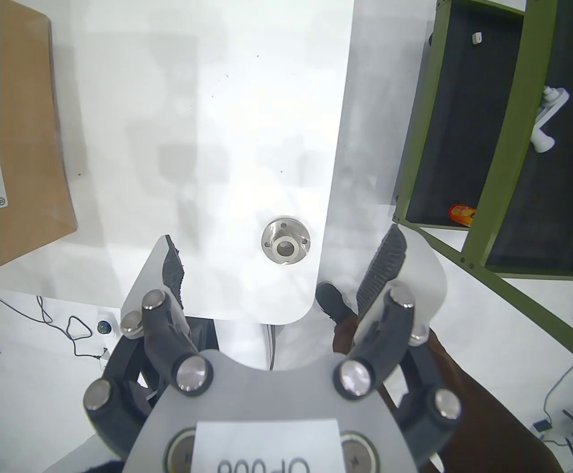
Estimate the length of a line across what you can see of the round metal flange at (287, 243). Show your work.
True size ≈ 5.4 cm
Edge pixels: (268, 224), (302, 258)
Size in pixels = √((302 − 268)² + (258 − 224)²) = 48 px
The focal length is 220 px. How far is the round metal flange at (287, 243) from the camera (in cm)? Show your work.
Depth = focal length × true size ÷ size in pixels = 220 × 5.4 ÷ 48 = 24.8 cm
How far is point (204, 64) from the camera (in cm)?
19.4
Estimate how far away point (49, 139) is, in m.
0.210
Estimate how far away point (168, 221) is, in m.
0.253
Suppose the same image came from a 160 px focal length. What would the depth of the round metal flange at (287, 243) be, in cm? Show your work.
Depth = focal length × true size ÷ size in pixels = 160 × 5.4 ÷ 48 = 18.0 cm
